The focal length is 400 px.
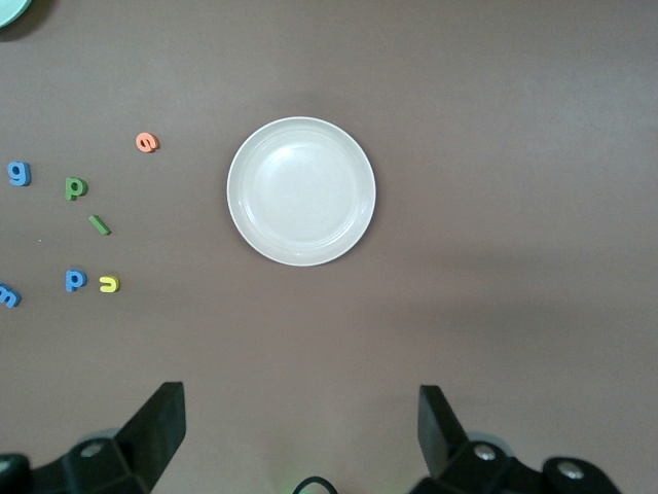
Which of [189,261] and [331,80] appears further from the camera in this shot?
[189,261]

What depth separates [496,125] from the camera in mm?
531

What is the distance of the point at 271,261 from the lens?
58.0 centimetres

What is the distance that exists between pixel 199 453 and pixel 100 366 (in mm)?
214

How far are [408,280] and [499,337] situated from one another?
0.165 m

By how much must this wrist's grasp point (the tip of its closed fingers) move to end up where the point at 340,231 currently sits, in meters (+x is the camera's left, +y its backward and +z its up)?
(-0.024, -0.393, 0.084)

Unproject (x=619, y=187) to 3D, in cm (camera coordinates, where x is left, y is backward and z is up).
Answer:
(-39.9, -54.6, 8.4)

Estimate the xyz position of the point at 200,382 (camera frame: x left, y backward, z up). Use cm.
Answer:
(20.6, -62.5, -21.1)

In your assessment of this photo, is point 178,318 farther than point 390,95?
Yes

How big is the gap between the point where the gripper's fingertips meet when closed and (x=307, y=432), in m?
0.532

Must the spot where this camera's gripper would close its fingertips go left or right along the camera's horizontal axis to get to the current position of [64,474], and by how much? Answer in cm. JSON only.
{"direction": "left", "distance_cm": 5.5}

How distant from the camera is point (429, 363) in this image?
0.607m

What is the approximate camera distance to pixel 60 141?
0.546m

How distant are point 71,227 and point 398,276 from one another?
0.481 m

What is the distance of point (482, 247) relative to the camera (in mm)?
568

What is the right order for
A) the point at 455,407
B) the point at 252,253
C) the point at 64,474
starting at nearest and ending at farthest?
the point at 64,474
the point at 252,253
the point at 455,407

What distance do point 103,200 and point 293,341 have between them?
1.125 feet

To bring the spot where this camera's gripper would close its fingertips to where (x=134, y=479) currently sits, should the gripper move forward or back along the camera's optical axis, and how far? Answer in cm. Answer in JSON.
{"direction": "back", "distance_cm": 7.2}

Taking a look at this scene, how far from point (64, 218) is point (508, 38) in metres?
0.658

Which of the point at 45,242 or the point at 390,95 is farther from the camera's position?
the point at 45,242

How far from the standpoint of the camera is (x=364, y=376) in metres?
0.615

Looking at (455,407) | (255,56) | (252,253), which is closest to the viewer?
(255,56)

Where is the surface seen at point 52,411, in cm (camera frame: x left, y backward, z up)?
(45.5, -64.3, -26.5)

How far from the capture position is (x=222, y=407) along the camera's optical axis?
63.4cm

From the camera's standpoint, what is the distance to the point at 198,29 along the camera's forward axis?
0.512 metres

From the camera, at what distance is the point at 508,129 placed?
533 mm

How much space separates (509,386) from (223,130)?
1.868 ft
